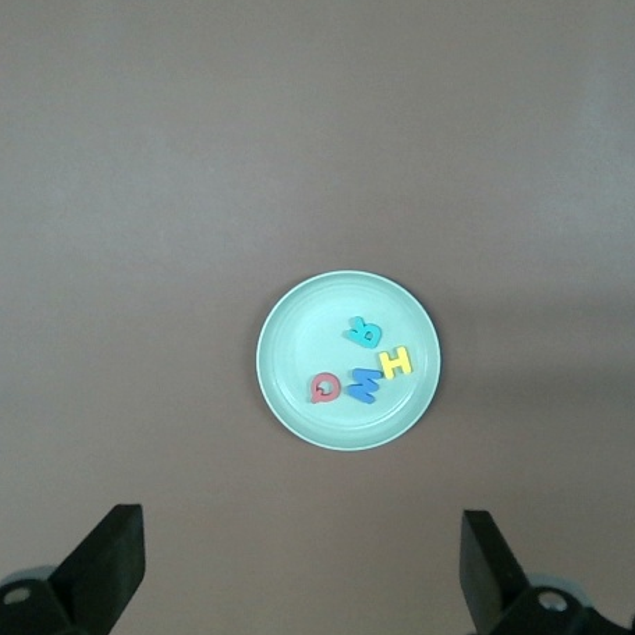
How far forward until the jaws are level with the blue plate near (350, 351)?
17.5 inches.
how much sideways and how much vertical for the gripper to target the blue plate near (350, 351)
0.9 inches right and 0.1 inches up.
